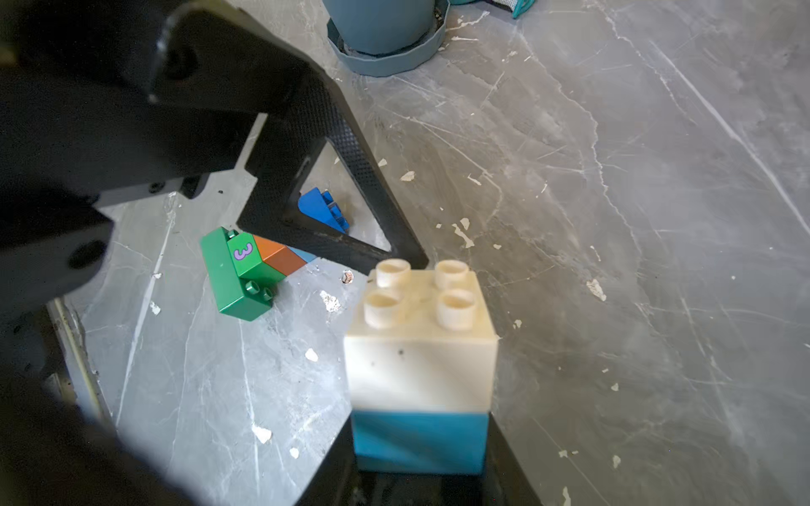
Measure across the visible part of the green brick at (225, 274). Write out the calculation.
Physical span ≈ 6.9 cm
Opposite edges: (201, 239), (256, 318)
Apparent span = √((256 - 201)² + (318 - 239)²) = 96 px
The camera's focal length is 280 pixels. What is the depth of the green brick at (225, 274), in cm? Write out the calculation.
Distance from the camera = focal length · physical span / apparent span = 280 · 6.9 / 96 = 20.1 cm
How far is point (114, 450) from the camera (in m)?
0.199
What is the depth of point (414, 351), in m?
0.061
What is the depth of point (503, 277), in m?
0.210
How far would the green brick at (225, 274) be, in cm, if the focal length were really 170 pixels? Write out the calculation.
Distance from the camera = focal length · physical span / apparent span = 170 · 6.9 / 96 = 12.2 cm
